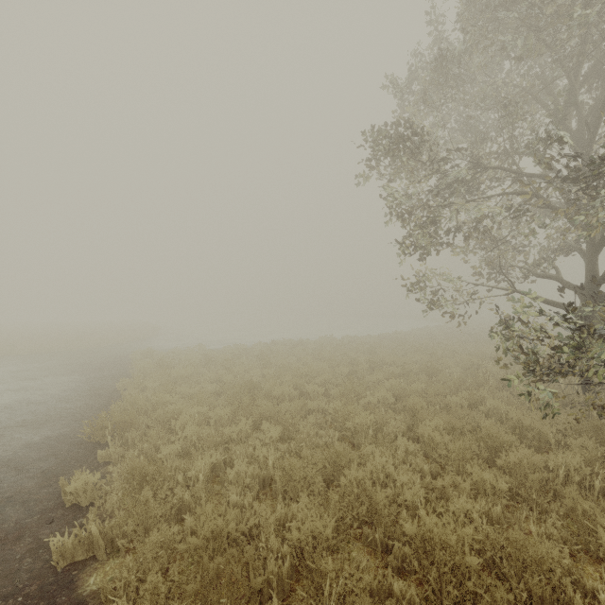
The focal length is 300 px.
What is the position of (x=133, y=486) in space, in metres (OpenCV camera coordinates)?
(-2.41, 2.63, 4.32)

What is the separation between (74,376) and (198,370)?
547 centimetres

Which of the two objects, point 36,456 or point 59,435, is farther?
point 59,435

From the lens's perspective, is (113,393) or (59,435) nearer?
(59,435)

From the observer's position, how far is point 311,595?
249 centimetres

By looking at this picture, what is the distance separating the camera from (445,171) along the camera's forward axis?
7387mm

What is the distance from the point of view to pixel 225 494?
425 centimetres

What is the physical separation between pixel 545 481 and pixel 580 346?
7.07 feet

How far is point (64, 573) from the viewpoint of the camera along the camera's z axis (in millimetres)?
3260

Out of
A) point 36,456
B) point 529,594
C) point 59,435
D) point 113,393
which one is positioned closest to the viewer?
point 529,594

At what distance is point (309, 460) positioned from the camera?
4633 millimetres

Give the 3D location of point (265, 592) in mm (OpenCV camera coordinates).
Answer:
(-349, 2705, 2824)

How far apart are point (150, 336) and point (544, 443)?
1198 inches

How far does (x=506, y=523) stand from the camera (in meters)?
3.75

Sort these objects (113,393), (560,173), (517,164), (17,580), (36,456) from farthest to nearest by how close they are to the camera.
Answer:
(113,393)
(517,164)
(36,456)
(560,173)
(17,580)

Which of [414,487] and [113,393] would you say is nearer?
[414,487]

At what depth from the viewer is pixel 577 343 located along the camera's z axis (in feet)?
15.8

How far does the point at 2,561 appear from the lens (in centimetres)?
343

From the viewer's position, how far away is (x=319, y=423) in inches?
273

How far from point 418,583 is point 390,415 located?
12.5ft

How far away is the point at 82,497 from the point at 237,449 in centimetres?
227
